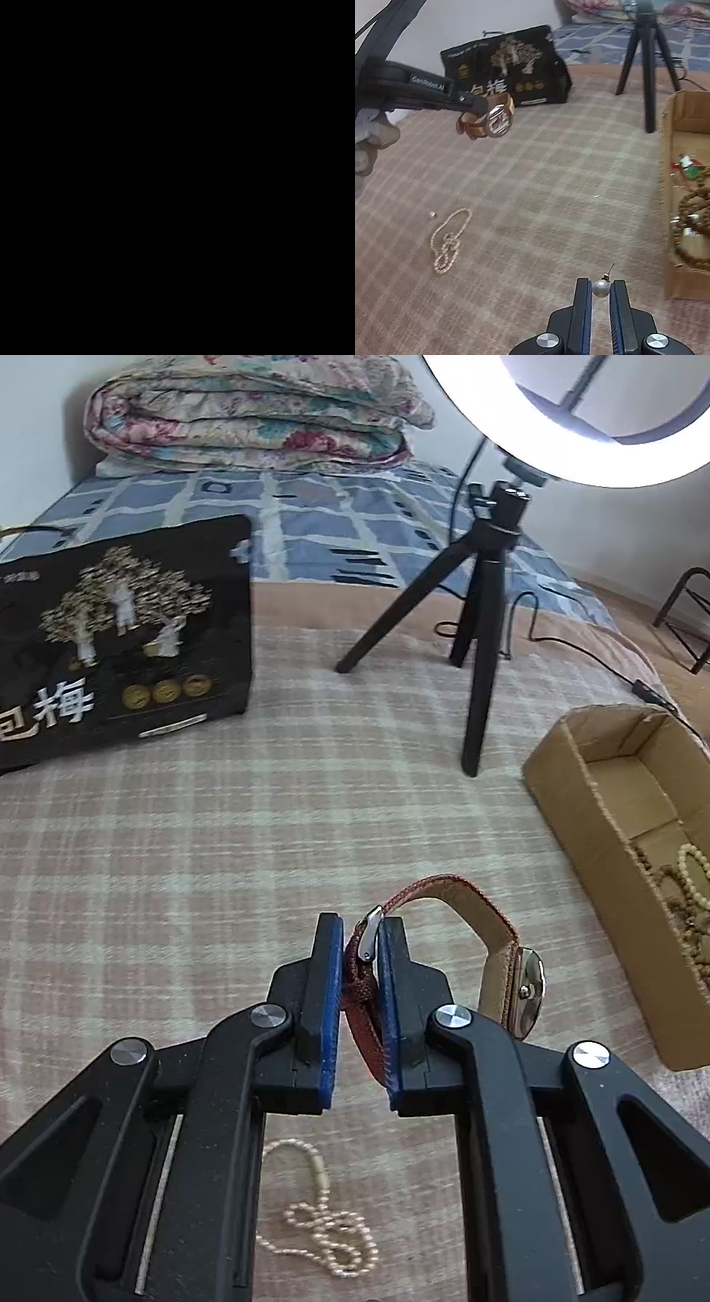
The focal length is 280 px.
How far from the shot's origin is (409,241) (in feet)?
1.09

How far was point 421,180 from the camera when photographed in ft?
1.39

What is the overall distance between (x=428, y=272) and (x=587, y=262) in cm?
17.8

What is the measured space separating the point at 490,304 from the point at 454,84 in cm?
19.6

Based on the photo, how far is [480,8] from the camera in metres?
0.79

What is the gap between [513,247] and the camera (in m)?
0.28

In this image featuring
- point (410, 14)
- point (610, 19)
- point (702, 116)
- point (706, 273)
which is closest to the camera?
point (706, 273)

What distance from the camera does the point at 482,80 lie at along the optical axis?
50.8cm

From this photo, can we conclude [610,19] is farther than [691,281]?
Yes

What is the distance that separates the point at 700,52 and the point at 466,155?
2.266ft

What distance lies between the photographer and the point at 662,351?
5.8 centimetres

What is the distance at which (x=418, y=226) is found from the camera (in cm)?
34.6

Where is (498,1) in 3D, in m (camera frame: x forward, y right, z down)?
(0.839, -0.153, -0.617)

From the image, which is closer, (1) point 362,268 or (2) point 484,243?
(2) point 484,243

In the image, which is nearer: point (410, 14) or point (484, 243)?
point (410, 14)

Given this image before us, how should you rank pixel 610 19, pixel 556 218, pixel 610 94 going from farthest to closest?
pixel 610 19
pixel 610 94
pixel 556 218

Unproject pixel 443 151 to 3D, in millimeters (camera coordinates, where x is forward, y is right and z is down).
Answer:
(469, -157, -48)

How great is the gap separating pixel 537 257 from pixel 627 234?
9.0cm

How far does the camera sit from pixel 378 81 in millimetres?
173

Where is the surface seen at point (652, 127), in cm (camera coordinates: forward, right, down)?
(36.7, 16.7, -7.5)

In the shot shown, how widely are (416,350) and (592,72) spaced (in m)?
0.58

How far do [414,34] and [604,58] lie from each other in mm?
513

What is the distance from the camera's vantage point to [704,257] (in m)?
0.20
